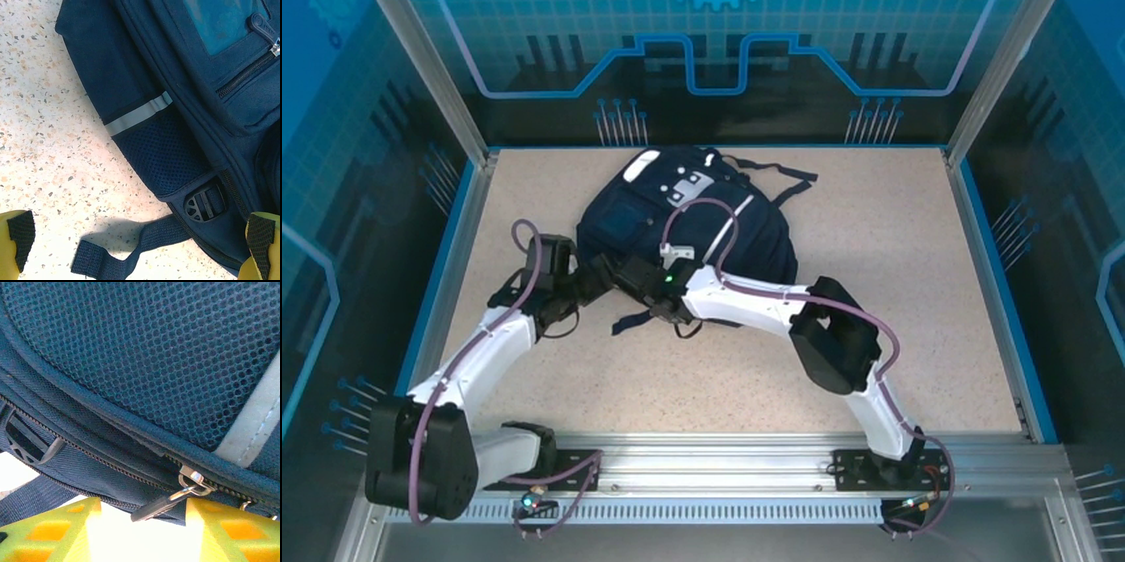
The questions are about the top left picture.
In the image, to point at the loose strap seen at column 114, row 268, up or down for the end effector? Tell me briefly. Down, in the camera frame.
Straight-line distance, gripper fingertips to the black buckle seen at column 204, row 204? Answer in a sentence. It's 4.2 inches.
left or right for the loose strap seen at column 114, row 268
Tell me briefly. Hmm, left.
the depth at the loose strap seen at column 114, row 268? Tell me briefly. Somewhere near 7.4 inches.
